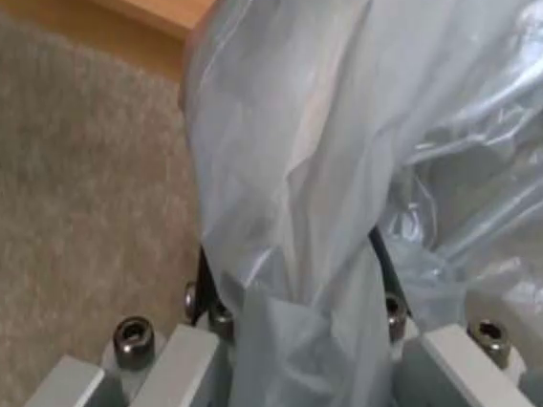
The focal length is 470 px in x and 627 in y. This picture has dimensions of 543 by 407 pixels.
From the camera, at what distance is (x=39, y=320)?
324mm

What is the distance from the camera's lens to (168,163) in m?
0.413

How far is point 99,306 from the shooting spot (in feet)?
1.133

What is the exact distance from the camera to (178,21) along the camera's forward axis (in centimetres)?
39.3

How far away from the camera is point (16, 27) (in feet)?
1.300

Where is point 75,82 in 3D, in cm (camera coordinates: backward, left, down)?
(-40.2, 17.6, -8.1)

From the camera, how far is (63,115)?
388 mm

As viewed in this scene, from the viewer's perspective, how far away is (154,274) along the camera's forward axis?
372 mm

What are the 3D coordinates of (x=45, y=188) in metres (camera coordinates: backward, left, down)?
(-0.360, 0.181, -0.009)

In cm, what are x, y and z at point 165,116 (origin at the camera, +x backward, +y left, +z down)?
(-42.9, 9.9, -6.1)

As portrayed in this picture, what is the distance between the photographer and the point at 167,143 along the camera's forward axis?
1.376 ft

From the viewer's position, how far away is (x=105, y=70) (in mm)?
419

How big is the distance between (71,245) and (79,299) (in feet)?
0.112
